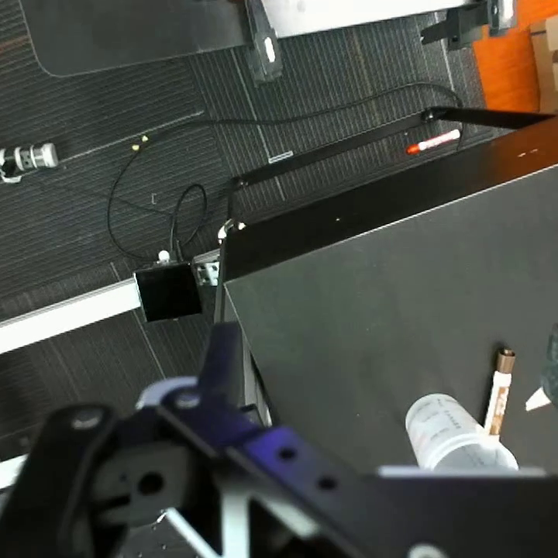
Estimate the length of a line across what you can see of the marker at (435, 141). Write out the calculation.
Real size ~ 12.6 cm
Edges: (406, 152), (460, 133)
Size in the image = sqrt((460 - 406)**2 + (152 - 133)**2) = 57 px
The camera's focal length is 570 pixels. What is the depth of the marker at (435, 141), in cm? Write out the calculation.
Distance = focal length * real size / size in the image = 570 * 12.6 / 57 = 126.0 cm
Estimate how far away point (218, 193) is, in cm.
127.5
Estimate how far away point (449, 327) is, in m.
0.63
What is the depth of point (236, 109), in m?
1.22
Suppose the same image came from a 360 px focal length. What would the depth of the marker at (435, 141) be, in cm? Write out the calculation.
Distance = focal length * real size / size in the image = 360 * 12.6 / 57 = 79.6 cm
